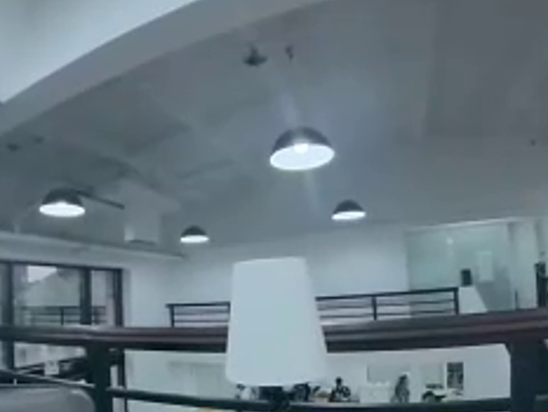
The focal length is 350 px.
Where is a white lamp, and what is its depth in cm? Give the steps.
Pixel: (274, 321)
Edge pixels: (275, 257), (275, 387)
Span in pixels = 387 − 257 = 130 px
Actual span ≈ 17.3 cm
Depth = focal length × actual span / span in pixels = 350 × 17.3 / 130 = 46.6 cm
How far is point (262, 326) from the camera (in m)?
0.469
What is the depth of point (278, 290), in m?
0.475
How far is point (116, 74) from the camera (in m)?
1.491
